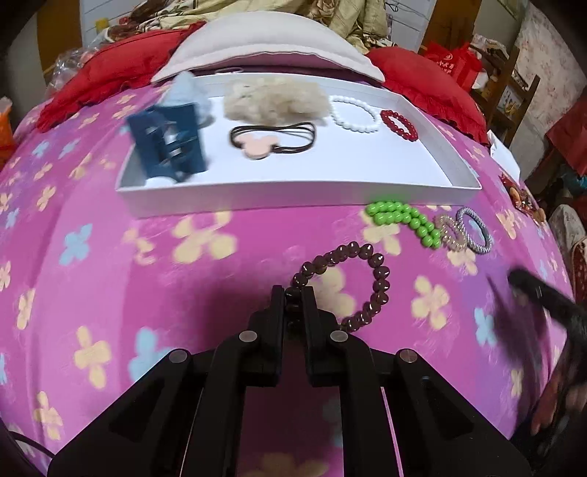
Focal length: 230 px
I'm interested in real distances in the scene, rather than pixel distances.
Point (405, 176) lies at a distance from point (316, 145) of about 0.10 m.
Going straight from point (185, 264) to point (341, 96) covers 0.30 m.
The camera is separated from point (316, 145) by 0.20 m.
Point (341, 96) lies at roughly 0.27 m from the camera.
